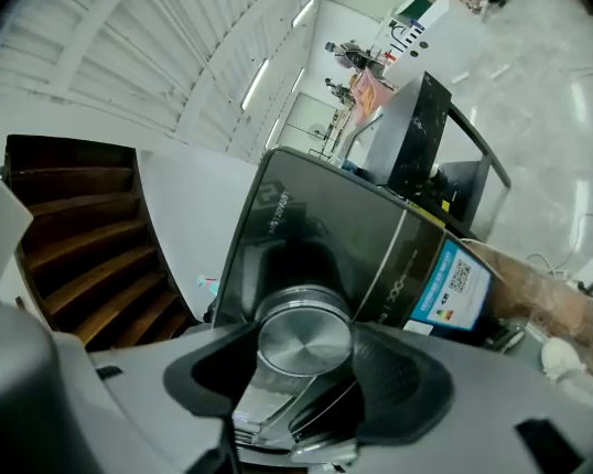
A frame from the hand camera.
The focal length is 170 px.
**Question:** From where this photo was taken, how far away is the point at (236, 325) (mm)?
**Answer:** 86 mm

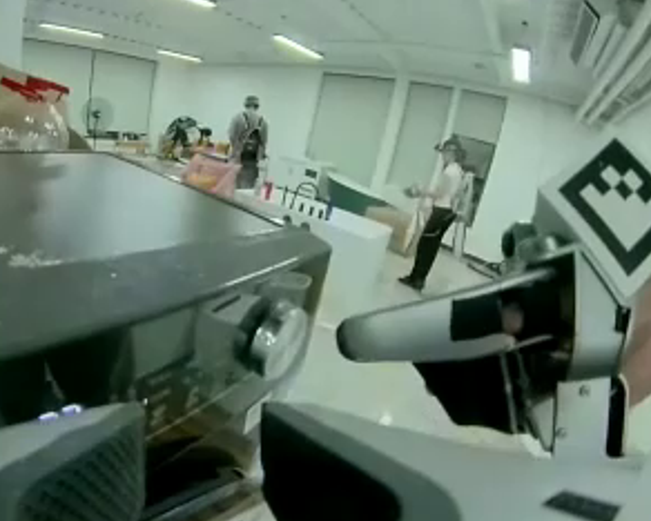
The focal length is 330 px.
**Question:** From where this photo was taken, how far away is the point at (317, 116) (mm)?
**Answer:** 5714 mm

